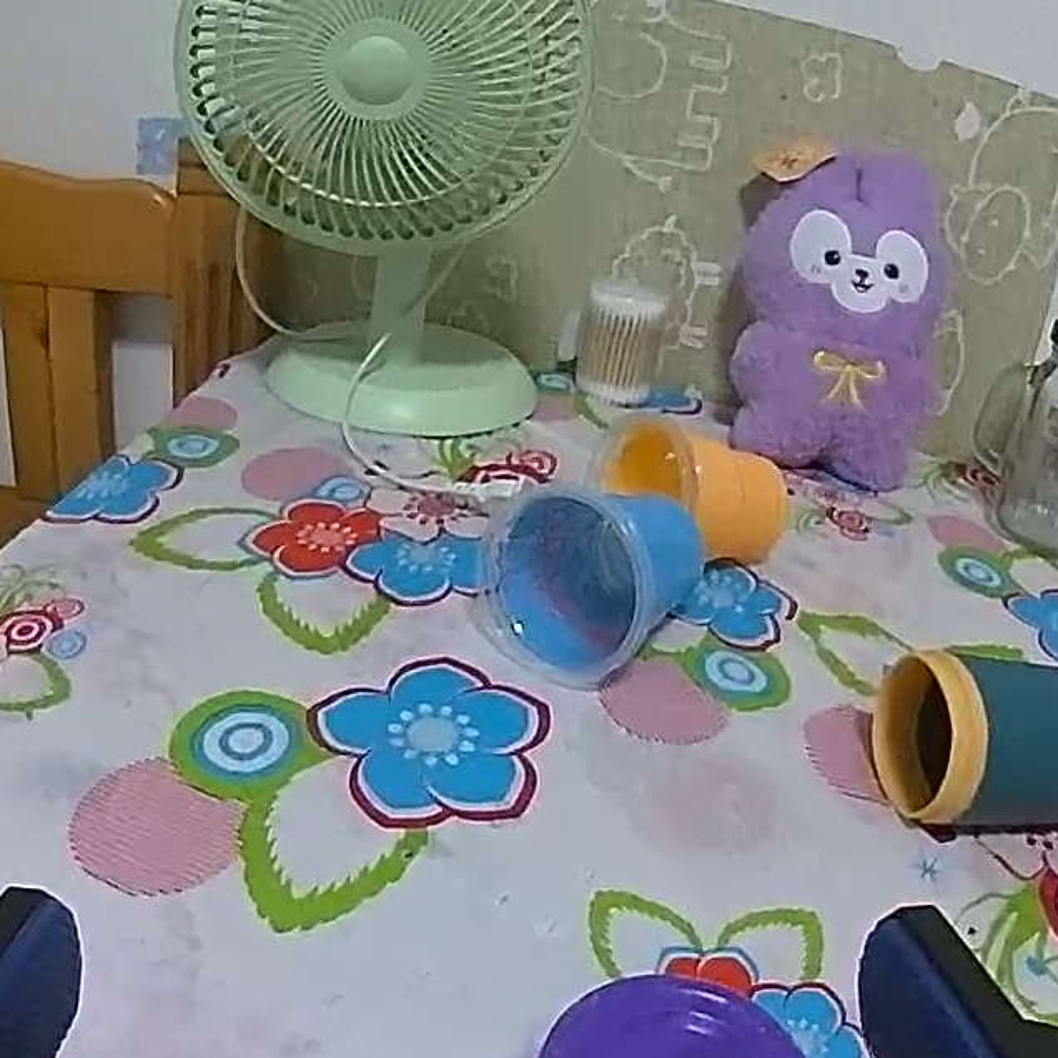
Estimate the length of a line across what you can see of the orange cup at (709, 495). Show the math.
Physical span ≈ 9.7 cm
Edges: (603, 453), (785, 526)
Span in the image = √((785 - 603)² + (526 - 453)²) = 196 px
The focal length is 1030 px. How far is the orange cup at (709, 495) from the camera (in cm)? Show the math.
Distance = focal length · physical span / span in the image = 1030 · 9.7 / 196 = 51.0 cm
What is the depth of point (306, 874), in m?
0.30
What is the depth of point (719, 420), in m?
0.69
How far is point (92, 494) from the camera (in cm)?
49.4
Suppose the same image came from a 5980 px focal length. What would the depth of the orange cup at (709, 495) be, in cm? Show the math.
Distance = focal length · physical span / span in the image = 5980 · 9.7 / 196 = 295.9 cm
